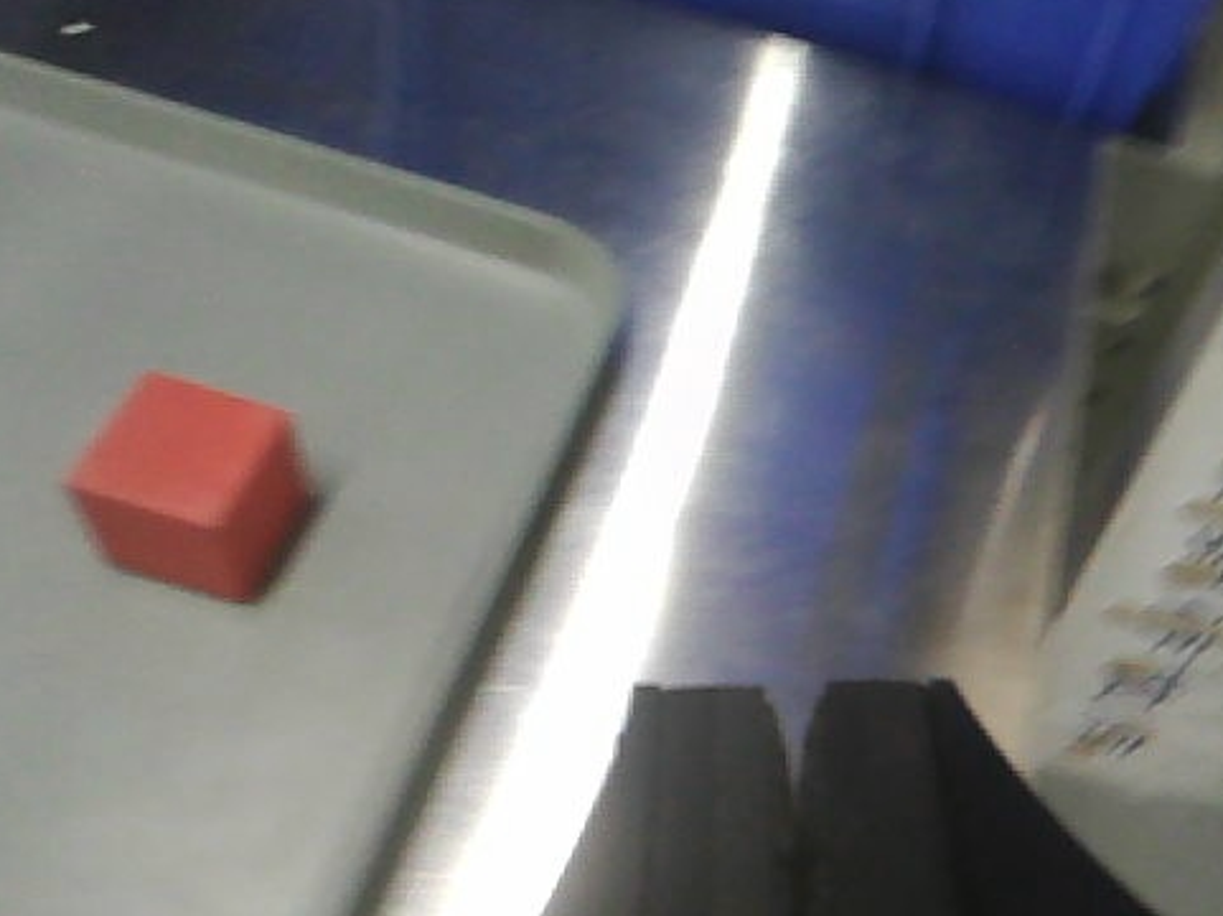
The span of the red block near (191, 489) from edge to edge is five centimetres.
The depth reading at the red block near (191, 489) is twenty-eight centimetres.
